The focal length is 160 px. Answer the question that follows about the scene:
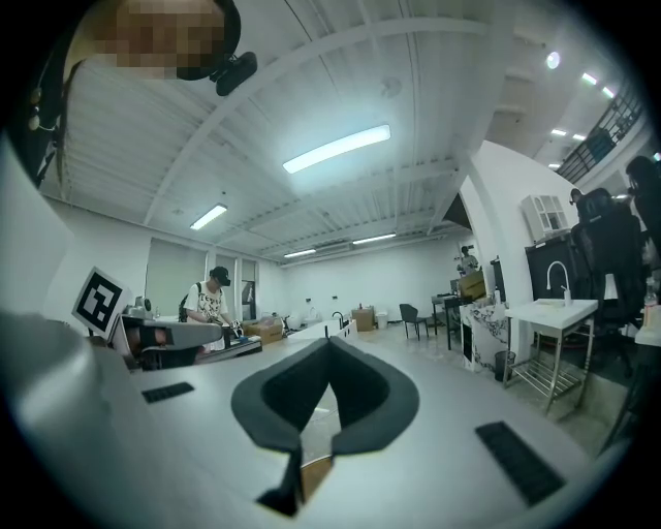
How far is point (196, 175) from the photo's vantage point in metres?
1.594

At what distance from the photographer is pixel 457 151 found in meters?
1.475

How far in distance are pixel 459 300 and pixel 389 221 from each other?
7.583ft

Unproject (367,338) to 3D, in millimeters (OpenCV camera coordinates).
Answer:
(889, 1806, 3393)

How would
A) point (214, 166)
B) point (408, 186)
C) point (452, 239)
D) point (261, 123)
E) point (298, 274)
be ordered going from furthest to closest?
point (298, 274) → point (452, 239) → point (408, 186) → point (214, 166) → point (261, 123)

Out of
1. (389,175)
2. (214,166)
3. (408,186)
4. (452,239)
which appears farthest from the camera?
(452,239)

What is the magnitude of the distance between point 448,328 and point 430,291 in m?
2.329

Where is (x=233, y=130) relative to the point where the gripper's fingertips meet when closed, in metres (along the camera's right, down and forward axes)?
(-1.000, -1.439, 1.080)

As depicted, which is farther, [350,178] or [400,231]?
[400,231]

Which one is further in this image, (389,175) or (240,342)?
(389,175)

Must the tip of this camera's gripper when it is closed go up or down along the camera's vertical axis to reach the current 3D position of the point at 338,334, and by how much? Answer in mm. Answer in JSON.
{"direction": "down", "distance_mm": 1021}

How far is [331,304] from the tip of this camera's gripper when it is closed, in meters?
5.096

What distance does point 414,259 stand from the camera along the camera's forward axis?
4.302m

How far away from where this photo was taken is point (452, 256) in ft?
12.691

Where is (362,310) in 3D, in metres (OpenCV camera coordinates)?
(0.931, 1.392, 4.280)

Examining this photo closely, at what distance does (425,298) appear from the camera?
4.034m

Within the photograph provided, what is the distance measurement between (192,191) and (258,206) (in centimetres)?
116.3

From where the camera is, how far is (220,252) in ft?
12.651

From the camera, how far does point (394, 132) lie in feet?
4.655

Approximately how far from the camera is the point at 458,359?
153.7 cm

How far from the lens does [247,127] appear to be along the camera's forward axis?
1197 millimetres

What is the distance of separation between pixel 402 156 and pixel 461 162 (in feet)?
2.744

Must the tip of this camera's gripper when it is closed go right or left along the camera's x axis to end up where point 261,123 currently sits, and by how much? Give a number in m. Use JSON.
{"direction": "left", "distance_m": 0.682}

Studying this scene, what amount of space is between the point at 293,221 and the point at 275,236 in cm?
95.2

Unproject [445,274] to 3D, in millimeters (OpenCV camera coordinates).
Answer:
(3373, 360, 3888)

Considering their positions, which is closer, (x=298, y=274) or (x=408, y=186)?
(x=408, y=186)

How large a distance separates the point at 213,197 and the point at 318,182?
5.878 ft
